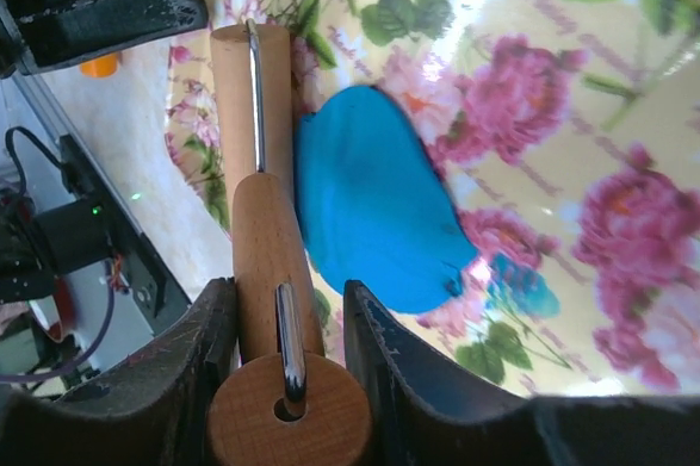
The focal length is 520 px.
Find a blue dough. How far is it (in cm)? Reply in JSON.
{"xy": [386, 240], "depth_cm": 20.2}
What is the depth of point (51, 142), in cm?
57.7
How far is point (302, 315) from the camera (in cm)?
11.7
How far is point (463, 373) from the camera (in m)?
0.08
